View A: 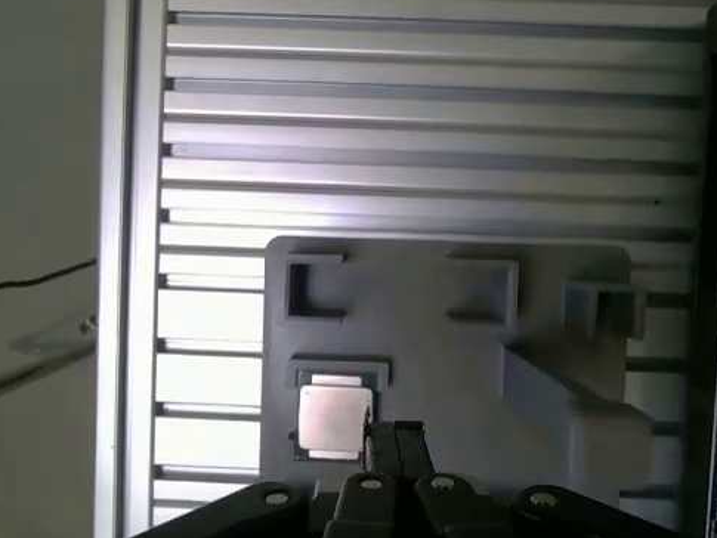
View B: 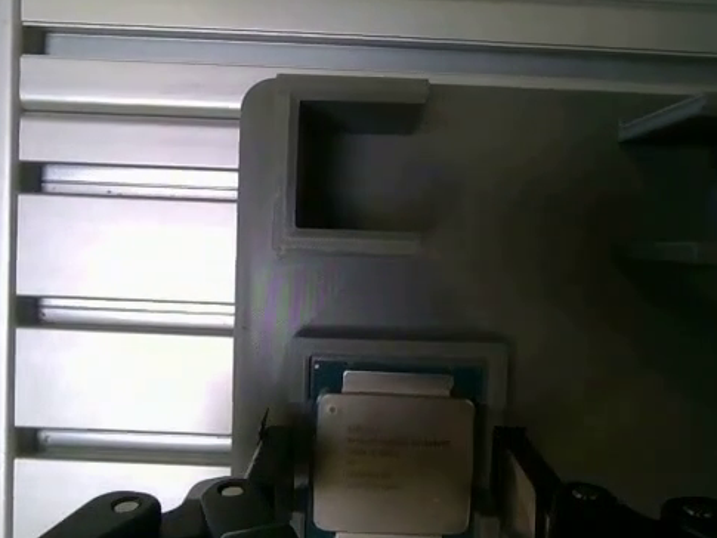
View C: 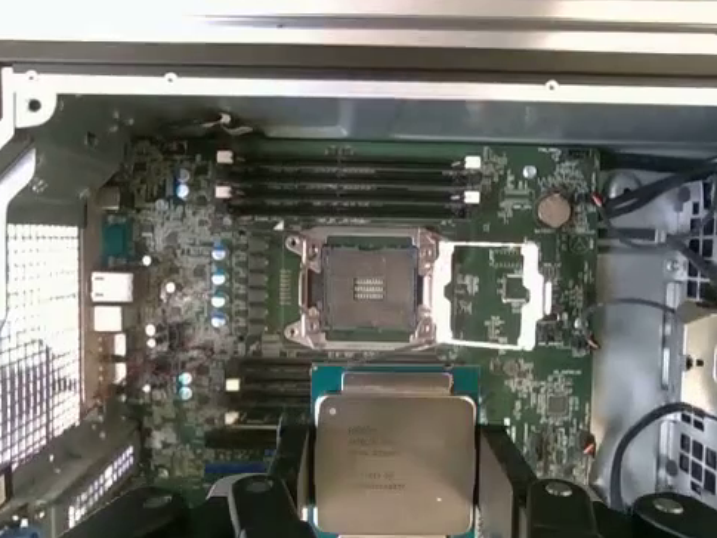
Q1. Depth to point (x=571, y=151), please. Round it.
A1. Around 36 centimeters.

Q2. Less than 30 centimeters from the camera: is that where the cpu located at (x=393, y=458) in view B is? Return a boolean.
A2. True

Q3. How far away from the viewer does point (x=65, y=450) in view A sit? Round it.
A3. Around 122 centimeters.

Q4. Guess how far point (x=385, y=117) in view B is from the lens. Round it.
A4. Around 14 centimeters.

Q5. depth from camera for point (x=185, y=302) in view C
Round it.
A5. Around 36 centimeters.

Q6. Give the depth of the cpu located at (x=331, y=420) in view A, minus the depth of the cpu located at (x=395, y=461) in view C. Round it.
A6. 18 centimeters.

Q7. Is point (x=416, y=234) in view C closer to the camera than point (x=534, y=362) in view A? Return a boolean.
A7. False

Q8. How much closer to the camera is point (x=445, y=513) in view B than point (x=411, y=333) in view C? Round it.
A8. 21 centimeters.

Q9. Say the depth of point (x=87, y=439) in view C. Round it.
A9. Around 32 centimeters.

